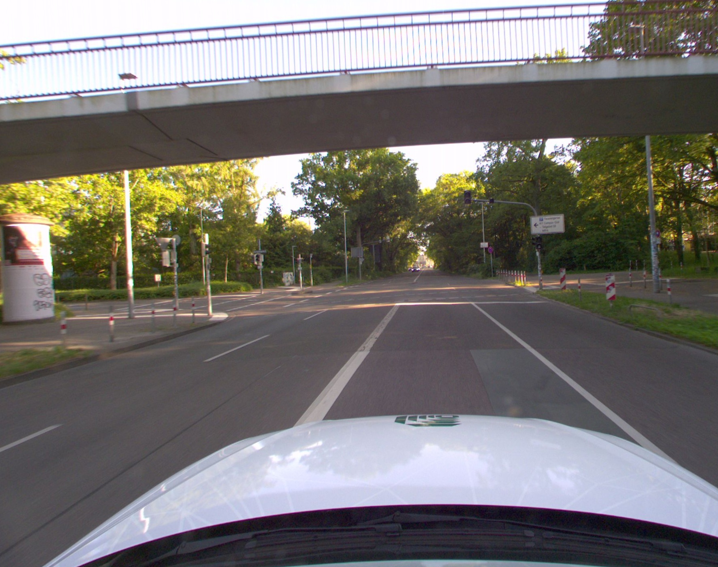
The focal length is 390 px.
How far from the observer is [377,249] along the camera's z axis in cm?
6975

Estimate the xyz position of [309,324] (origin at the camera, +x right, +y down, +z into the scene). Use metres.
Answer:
(-1.37, 1.21, 12.27)

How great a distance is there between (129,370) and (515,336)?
743 cm

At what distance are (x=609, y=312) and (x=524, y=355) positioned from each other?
19.7ft

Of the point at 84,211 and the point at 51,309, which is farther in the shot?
the point at 84,211

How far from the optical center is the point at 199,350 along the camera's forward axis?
9597 millimetres

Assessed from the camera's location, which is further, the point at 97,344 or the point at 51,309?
the point at 51,309

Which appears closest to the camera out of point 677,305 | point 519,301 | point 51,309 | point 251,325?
point 677,305

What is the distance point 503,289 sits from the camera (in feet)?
75.6

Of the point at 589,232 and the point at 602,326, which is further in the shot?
the point at 589,232

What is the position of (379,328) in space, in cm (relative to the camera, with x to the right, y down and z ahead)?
(59, 110, 986)

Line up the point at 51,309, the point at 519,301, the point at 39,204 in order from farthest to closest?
1. the point at 39,204
2. the point at 51,309
3. the point at 519,301

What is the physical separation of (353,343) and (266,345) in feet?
6.64

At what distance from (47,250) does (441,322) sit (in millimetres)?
16022

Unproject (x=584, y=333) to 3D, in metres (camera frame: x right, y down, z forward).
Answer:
(4.99, 1.10, 8.00)

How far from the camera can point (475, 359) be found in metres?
6.19

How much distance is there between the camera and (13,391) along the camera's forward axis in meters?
7.39

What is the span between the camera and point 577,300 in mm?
13130

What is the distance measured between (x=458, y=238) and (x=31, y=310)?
56.2 meters

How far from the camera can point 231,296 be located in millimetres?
32462

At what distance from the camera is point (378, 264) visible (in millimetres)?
75936

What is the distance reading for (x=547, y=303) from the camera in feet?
47.4

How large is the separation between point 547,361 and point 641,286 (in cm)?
1542
